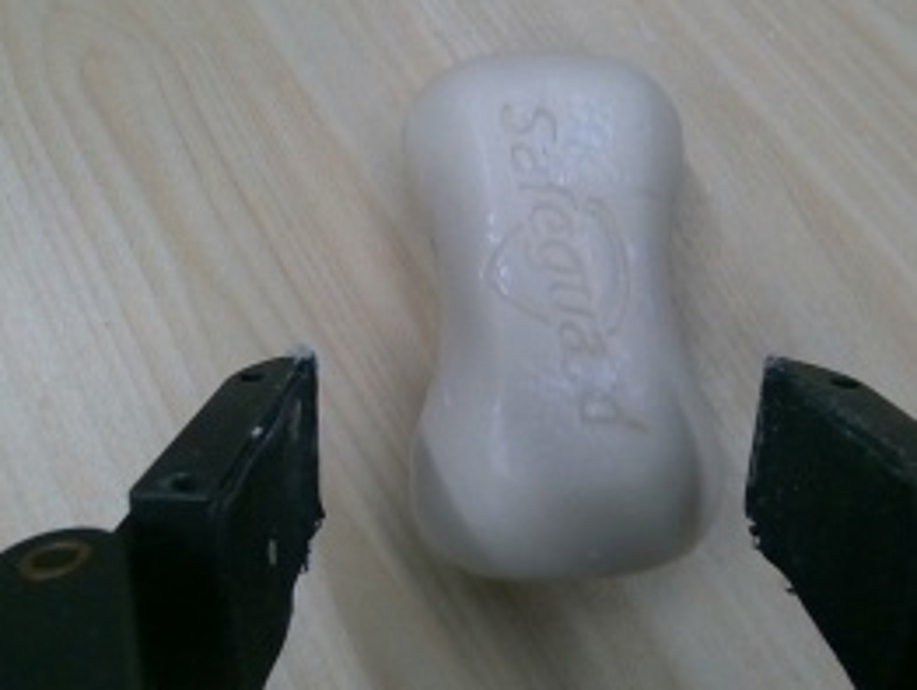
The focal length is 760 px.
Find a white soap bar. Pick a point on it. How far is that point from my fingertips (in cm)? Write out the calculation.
Where the fingertips would meet: pixel (521, 394), depth ~ 11.2 cm
White soap bar: pixel (558, 460), depth ~ 11.4 cm
Ahead = object depth - fingertip depth = 11.4 - 11.2 = 0.2 cm
Right of the fingertips ~ 0.6 cm
Down from the fingertips ~ 1.0 cm
Straight-line distance = sqrt(ahead**2 + right**2 + down**2) = sqrt(0.2**2 + 0.6**2 + 1.0**2) = 1.2 cm
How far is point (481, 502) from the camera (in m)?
0.12
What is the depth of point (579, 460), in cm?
11.4
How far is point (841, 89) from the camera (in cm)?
16.9
